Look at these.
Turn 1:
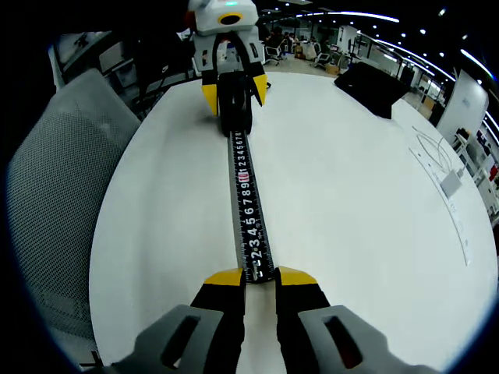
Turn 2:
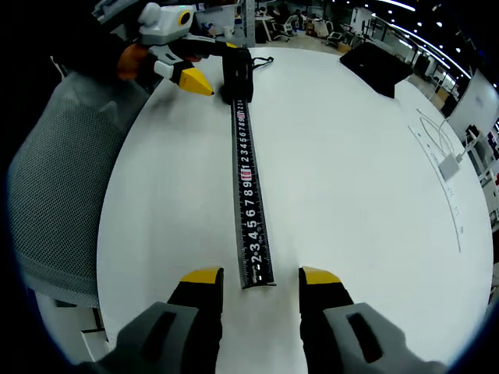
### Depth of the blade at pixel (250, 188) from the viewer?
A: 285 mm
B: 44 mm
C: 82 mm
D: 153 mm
D

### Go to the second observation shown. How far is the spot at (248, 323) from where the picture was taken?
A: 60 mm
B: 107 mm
B

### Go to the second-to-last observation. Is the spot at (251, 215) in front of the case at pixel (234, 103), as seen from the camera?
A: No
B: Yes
B

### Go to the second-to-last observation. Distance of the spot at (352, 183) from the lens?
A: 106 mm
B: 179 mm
B

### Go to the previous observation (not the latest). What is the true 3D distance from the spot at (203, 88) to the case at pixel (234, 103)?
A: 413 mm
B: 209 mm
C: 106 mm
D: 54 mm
D

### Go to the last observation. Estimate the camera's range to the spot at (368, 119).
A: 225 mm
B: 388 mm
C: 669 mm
A

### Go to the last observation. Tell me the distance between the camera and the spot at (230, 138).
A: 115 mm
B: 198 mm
B

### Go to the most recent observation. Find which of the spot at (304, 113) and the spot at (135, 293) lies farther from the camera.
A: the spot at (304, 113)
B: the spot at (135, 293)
A

